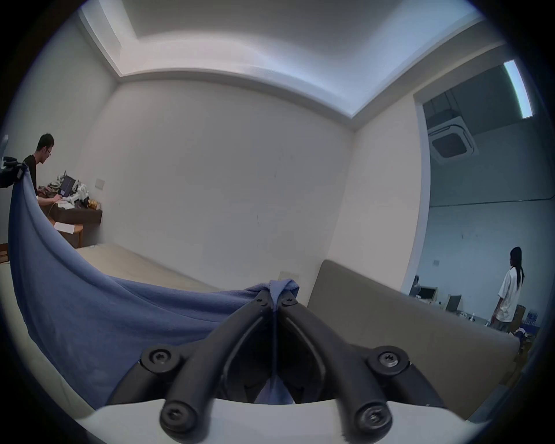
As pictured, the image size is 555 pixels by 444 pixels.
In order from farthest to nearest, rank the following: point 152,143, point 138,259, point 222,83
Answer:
1. point 222,83
2. point 152,143
3. point 138,259

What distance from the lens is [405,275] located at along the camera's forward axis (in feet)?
2.02

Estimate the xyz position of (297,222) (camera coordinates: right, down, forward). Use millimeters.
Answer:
(169, -1, 1390)

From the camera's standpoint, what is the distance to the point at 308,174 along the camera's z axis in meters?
1.41

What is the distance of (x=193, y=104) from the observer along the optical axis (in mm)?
1189

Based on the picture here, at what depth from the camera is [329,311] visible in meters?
1.01

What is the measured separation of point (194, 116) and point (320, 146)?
124.1 cm

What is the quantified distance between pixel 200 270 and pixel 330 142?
168.9 cm

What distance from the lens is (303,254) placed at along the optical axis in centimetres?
140.0

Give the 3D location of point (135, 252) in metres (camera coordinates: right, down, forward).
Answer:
(-1.316, 0.277, 1.124)

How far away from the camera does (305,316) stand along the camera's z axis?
7.5 cm

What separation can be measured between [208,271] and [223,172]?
32.70 inches

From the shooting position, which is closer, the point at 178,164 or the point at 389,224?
the point at 389,224

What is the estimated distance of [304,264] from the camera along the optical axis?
140.2 cm

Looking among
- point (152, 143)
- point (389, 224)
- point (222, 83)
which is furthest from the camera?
point (222, 83)

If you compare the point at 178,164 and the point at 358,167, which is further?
the point at 358,167

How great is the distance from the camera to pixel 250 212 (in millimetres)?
1318

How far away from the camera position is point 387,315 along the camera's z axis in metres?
0.57

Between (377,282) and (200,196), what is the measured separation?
4.589 ft

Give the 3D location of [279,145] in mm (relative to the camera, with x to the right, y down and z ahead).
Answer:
(14, -683, 1354)

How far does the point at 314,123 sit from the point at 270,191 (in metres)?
0.84

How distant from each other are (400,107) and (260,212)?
57.65 inches

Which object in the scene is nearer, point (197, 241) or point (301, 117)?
point (197, 241)
